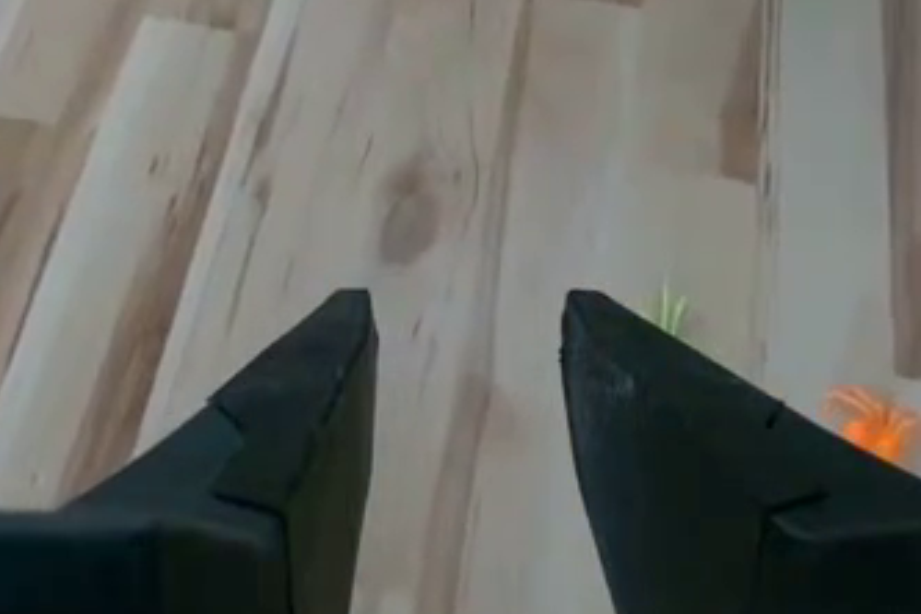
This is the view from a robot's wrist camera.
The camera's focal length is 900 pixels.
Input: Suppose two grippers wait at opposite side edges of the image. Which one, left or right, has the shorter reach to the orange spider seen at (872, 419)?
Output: right
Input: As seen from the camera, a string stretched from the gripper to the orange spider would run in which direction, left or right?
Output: right
